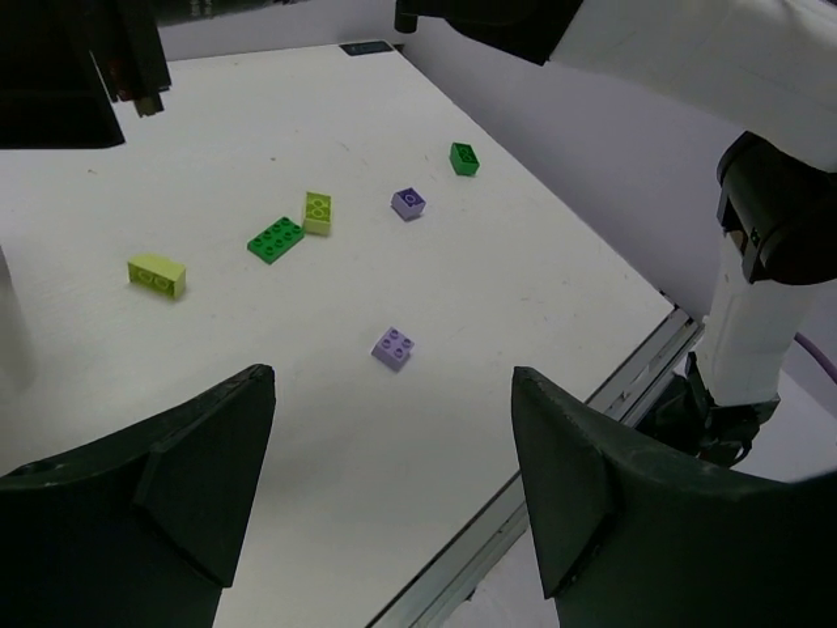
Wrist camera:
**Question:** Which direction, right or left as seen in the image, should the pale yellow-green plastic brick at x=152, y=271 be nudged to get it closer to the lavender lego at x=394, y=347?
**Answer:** Right

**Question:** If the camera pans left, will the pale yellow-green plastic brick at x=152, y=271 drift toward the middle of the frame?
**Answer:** Yes

